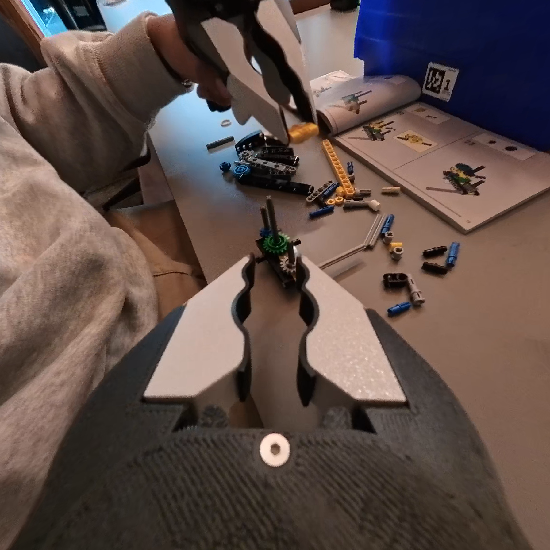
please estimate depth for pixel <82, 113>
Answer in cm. 27.6 centimetres
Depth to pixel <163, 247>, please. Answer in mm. 305 millimetres
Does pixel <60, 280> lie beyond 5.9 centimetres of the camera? yes
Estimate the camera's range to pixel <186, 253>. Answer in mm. 289 millimetres
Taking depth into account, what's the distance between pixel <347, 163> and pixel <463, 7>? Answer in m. 0.164 metres
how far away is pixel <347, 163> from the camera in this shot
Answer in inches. 10.5 inches
